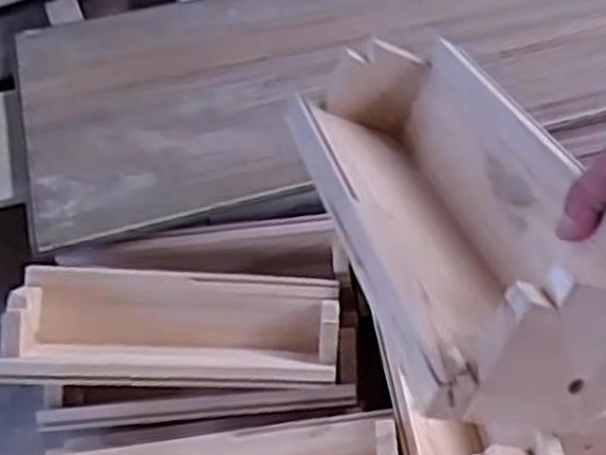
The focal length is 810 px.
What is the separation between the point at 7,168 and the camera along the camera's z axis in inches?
44.07

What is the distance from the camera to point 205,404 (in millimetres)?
1005

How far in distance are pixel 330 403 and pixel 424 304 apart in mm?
565

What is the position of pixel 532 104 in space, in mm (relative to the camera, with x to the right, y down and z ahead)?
(328, -177, 1121)

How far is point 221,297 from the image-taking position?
1048mm

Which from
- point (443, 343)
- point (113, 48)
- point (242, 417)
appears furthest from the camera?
point (113, 48)

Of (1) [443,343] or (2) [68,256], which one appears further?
(2) [68,256]

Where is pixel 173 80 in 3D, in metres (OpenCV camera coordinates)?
(-0.163, -0.199, 1.173)

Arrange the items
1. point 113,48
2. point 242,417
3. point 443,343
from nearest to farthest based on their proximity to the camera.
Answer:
1. point 443,343
2. point 242,417
3. point 113,48

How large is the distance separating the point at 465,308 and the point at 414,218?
0.099 meters

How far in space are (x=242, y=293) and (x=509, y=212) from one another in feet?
1.862

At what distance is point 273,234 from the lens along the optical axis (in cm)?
110.5

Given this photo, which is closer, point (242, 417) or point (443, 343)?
point (443, 343)

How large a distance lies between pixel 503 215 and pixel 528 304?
0.497ft

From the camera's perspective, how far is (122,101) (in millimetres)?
1162

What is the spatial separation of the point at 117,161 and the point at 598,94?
2.165ft

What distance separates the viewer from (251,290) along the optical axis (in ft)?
3.437

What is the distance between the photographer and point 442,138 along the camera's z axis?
0.622 meters

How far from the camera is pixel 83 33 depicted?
1.214 m

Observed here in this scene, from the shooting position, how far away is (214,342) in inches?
41.14

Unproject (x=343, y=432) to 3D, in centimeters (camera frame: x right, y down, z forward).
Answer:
(4.9, 22.9, 92.1)

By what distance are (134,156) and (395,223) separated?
644 millimetres
